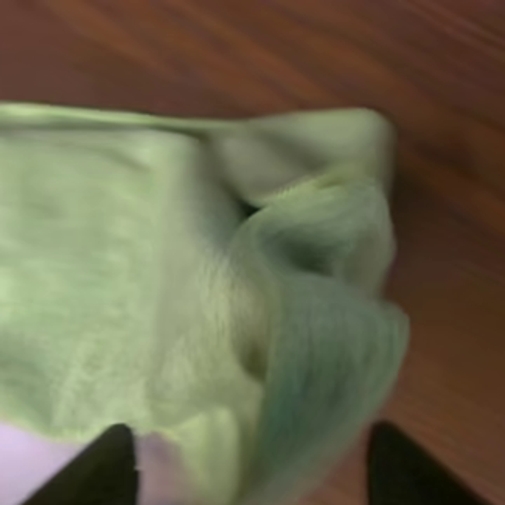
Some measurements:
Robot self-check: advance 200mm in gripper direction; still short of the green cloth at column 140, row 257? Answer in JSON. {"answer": false}
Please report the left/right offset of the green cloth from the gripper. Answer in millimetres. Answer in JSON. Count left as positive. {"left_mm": 50}
